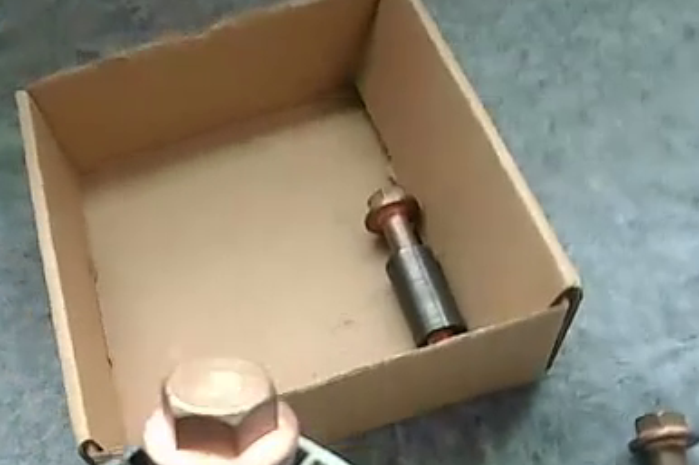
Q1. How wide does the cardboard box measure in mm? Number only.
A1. 152

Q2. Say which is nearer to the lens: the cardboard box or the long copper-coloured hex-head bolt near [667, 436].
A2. long copper-coloured hex-head bolt

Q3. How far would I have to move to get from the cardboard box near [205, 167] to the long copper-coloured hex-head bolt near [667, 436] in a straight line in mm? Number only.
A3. 199

